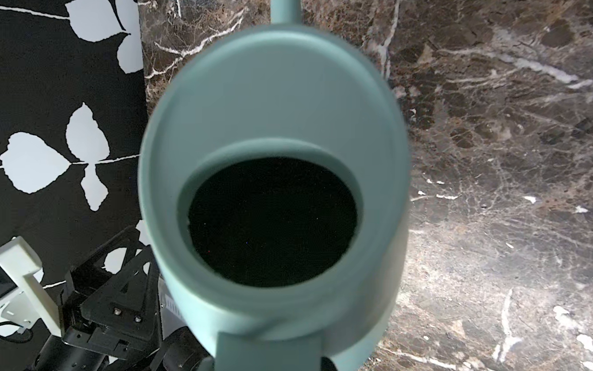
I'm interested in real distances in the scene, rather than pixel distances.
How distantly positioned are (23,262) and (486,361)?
17.07 inches

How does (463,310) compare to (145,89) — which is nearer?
(463,310)

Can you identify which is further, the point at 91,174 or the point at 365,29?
the point at 91,174

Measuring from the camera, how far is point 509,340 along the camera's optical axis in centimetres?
28.8

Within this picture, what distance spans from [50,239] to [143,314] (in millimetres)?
415

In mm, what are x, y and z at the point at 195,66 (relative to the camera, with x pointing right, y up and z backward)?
(-29, 32, -84)

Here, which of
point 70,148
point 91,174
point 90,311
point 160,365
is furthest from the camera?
point 91,174

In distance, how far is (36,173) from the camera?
0.485 metres

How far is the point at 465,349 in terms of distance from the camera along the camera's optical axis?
1.020 feet

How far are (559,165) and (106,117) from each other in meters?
0.670

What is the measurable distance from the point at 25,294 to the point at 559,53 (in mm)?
463

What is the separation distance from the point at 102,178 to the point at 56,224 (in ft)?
0.384

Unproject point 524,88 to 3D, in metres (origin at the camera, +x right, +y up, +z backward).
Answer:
(0.172, 0.069, -0.254)

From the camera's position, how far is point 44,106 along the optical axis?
0.481m

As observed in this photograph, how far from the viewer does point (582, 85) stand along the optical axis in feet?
0.780

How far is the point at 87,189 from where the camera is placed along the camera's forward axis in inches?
21.84

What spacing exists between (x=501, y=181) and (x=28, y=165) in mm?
675

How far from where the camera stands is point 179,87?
0.268ft

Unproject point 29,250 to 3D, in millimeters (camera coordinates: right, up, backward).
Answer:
(-244, -55, -242)

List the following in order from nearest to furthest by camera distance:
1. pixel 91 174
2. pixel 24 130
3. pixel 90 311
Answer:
pixel 90 311
pixel 24 130
pixel 91 174

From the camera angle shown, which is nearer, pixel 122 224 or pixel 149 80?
pixel 149 80

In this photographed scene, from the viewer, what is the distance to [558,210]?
25.5 cm

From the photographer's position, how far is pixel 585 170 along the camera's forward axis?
243 millimetres
